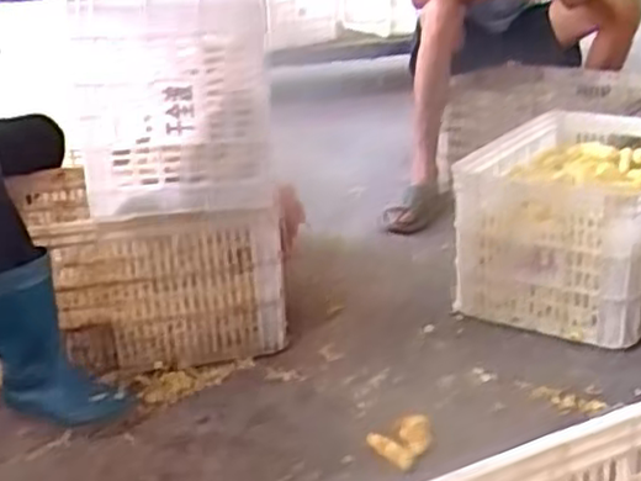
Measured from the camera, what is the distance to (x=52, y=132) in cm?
181.4

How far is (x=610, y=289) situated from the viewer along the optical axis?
1.493 meters

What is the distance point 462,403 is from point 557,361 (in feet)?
0.592

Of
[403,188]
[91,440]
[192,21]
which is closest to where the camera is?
[192,21]

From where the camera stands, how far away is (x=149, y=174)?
56.04 inches

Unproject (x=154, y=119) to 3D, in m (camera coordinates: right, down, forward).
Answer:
(-0.253, -0.185, 1.351)

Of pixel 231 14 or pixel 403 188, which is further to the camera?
pixel 403 188

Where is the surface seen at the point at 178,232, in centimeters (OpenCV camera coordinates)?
(-23.6, -1.3, 147.1)

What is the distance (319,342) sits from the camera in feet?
5.189

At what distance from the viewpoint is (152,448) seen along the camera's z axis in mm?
1313

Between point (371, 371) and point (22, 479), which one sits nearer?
point (22, 479)

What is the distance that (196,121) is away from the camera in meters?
1.353

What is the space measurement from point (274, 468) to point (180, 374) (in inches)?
11.56

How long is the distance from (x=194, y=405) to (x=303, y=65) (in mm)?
1691

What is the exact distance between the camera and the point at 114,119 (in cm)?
135.8

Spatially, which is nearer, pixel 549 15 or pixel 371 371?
pixel 371 371

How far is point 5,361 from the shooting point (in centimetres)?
143.5

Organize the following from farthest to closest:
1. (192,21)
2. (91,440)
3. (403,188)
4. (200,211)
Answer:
(403,188) > (200,211) > (91,440) > (192,21)

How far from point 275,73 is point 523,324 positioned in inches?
58.15

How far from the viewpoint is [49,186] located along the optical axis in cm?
171.0

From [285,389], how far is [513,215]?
0.501m

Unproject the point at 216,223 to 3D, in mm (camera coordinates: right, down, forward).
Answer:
(-172, -27, 1465)

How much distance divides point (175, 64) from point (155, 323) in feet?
1.537
